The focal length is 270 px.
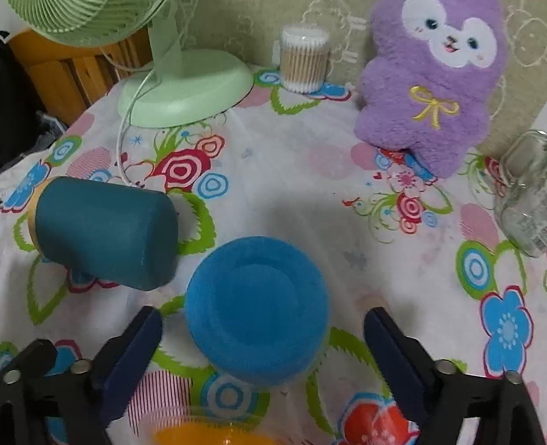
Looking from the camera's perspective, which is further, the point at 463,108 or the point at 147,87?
the point at 147,87

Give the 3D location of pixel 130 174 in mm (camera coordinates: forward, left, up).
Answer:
(227, 133, 46)

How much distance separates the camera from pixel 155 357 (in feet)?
0.483

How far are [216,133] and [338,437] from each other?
27.3cm

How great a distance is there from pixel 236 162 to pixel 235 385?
177mm

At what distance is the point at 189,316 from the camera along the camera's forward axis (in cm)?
9.0

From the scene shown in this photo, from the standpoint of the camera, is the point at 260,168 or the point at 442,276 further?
the point at 260,168

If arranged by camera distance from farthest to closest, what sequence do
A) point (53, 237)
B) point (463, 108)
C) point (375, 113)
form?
point (375, 113) → point (463, 108) → point (53, 237)

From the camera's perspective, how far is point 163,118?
25.9 cm

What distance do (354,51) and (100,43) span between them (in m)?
0.276

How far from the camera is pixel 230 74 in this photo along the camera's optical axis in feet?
0.937

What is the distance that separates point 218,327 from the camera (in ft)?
0.285

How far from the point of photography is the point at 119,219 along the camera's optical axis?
0.446ft

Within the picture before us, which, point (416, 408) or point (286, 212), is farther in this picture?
point (286, 212)

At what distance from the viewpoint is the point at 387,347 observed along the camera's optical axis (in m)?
0.085

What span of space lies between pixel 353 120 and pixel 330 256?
0.169m

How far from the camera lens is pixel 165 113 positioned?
258mm

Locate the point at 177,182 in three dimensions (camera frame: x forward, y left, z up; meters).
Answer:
(0.221, 0.082, 0.035)

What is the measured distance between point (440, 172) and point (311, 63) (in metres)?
0.182

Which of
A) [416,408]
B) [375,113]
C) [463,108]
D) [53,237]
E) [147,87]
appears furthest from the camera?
[147,87]

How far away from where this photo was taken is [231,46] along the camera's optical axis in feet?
1.076

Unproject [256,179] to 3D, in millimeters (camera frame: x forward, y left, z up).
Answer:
(225, 14, 36)

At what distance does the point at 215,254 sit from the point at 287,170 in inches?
5.79
